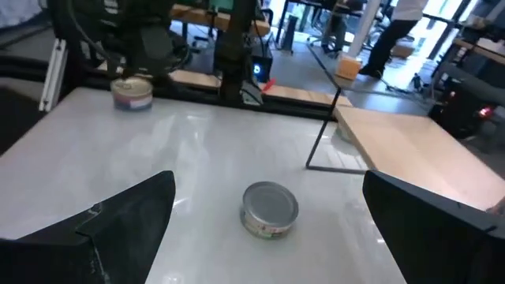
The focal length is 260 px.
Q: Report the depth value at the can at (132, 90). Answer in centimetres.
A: 55.4 centimeters.
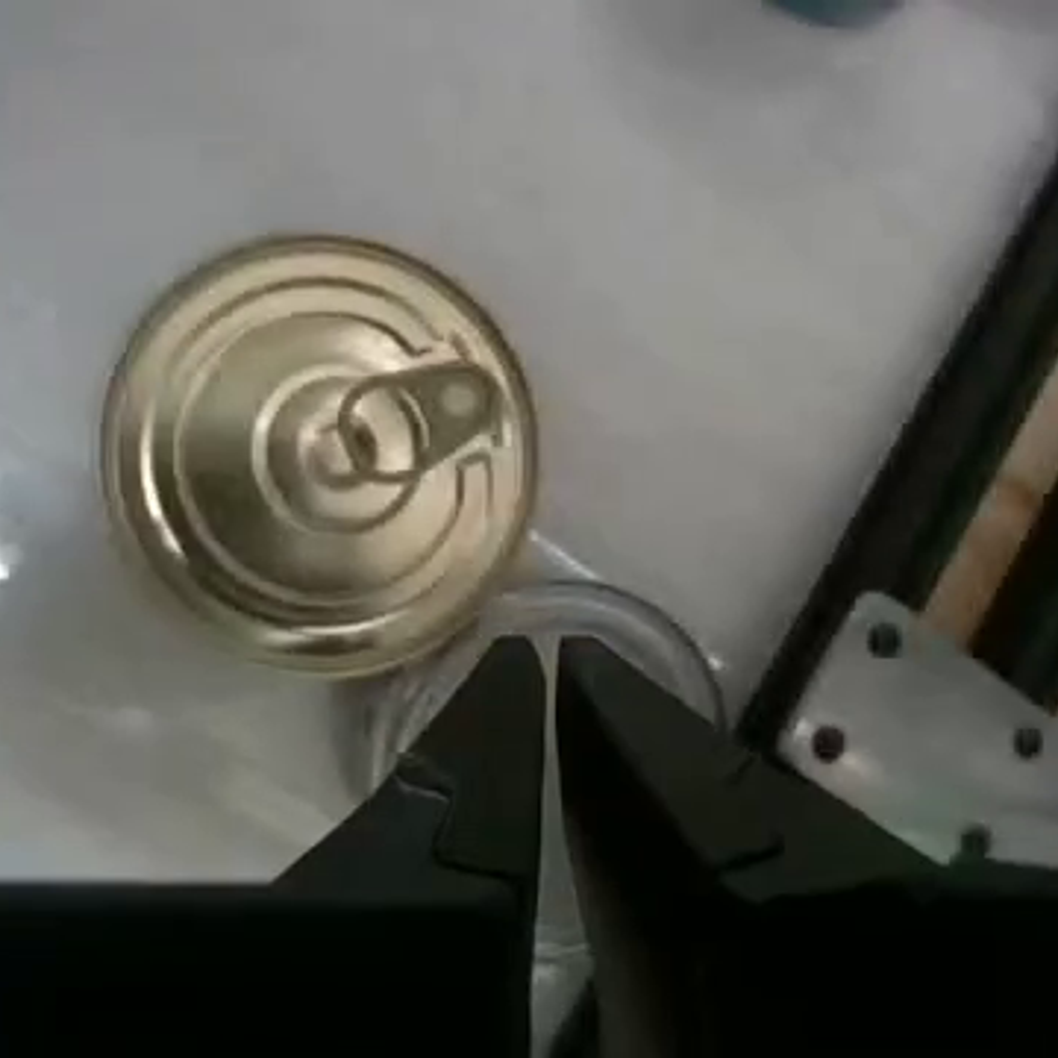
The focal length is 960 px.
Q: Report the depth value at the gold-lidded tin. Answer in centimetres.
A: 23.5 centimeters.
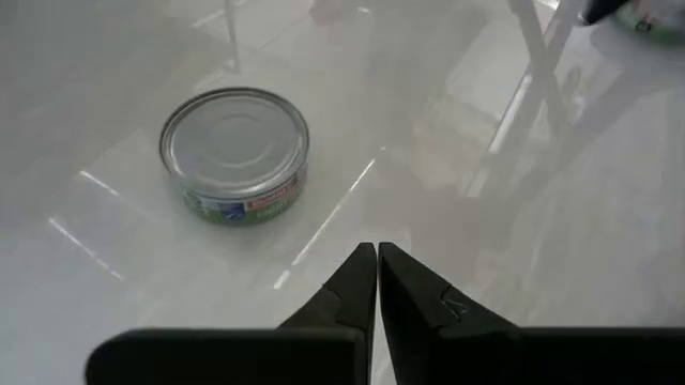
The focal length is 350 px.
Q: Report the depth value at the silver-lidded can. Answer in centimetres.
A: 19.8 centimeters.
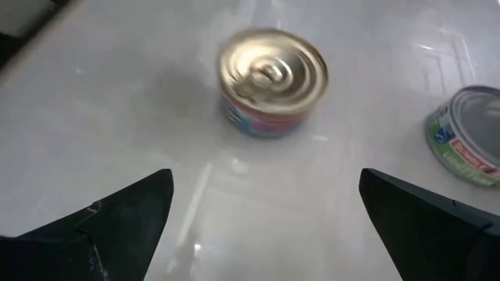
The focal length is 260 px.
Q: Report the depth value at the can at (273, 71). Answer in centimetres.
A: 19.7 centimeters.
